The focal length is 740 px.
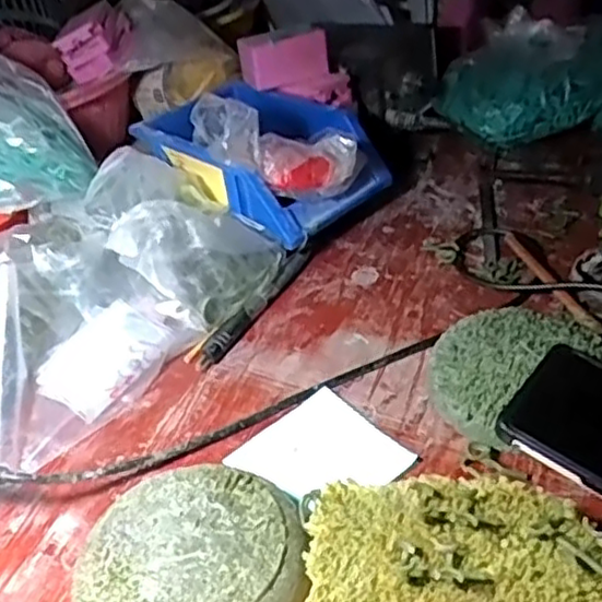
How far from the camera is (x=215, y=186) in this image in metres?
0.585

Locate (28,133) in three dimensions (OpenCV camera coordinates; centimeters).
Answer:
(-19.6, -12.0, 53.3)

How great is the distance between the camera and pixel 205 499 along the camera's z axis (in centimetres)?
34.5

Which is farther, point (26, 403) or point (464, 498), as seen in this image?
point (26, 403)

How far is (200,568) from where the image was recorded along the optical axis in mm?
316

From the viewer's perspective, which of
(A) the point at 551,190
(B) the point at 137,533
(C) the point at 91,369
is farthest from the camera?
(A) the point at 551,190

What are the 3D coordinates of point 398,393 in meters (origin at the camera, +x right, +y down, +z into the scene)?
(0.059, 0.056, 0.444)

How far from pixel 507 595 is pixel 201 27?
61.0 cm

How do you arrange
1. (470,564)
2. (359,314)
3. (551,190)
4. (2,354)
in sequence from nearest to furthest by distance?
(470,564) → (2,354) → (359,314) → (551,190)

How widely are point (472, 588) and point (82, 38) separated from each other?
565mm

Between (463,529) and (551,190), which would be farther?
(551,190)

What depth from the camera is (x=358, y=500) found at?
0.340m

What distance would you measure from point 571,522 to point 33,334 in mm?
338

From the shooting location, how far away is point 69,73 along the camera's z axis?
67.9cm

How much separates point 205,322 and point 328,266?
0.116 metres

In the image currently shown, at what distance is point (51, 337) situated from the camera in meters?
0.479

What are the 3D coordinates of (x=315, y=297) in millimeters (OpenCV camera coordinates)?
(10, -2, 534)

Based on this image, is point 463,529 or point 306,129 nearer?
point 463,529

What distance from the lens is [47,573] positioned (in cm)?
36.3

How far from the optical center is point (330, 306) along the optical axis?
0.522 meters

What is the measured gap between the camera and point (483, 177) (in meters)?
0.652

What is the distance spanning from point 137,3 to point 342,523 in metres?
0.593

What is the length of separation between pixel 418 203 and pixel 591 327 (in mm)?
212
